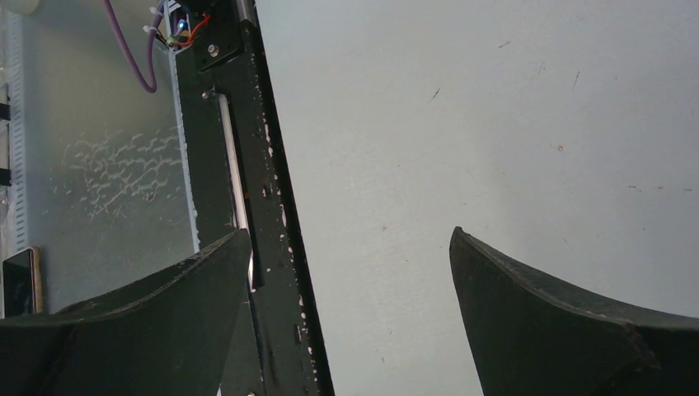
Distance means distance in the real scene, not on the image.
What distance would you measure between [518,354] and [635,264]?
0.24m

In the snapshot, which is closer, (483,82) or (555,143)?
(555,143)

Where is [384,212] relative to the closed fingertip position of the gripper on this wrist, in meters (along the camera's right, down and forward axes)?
(0.032, -0.003, 0.187)

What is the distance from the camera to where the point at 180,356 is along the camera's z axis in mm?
89

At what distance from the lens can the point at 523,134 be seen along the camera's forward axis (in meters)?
0.30

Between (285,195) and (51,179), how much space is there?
16.73 inches

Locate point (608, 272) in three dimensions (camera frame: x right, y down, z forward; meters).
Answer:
(0.192, 0.056, 0.263)

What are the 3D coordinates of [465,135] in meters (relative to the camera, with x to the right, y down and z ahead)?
(0.101, -0.056, 0.317)

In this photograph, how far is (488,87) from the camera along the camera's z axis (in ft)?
1.03

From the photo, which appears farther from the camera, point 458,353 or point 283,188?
point 283,188

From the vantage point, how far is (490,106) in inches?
12.26

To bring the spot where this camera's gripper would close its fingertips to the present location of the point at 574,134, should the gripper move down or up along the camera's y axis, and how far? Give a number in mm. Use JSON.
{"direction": "up", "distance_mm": 68}

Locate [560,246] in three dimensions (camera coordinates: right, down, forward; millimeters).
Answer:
(164, 38, 277)

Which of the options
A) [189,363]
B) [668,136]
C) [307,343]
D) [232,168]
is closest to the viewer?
[189,363]

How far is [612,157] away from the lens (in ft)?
0.89

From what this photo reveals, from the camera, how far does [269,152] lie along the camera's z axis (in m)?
0.40

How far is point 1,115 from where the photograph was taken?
2.029ft

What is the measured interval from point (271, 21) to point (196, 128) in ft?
0.52

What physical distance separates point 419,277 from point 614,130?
0.19 meters

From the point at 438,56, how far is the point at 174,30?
0.36 metres

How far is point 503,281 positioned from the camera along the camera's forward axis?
0.10 meters

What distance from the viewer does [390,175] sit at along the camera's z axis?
0.34 meters

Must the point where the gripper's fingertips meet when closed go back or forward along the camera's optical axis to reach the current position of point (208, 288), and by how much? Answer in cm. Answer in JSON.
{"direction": "back", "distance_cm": 4.4}

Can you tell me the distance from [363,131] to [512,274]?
27.6 cm

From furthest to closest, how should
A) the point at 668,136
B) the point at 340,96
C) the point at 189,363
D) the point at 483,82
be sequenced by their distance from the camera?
1. the point at 340,96
2. the point at 483,82
3. the point at 668,136
4. the point at 189,363

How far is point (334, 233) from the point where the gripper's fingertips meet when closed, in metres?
0.21

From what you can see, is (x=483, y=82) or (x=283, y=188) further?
(x=283, y=188)
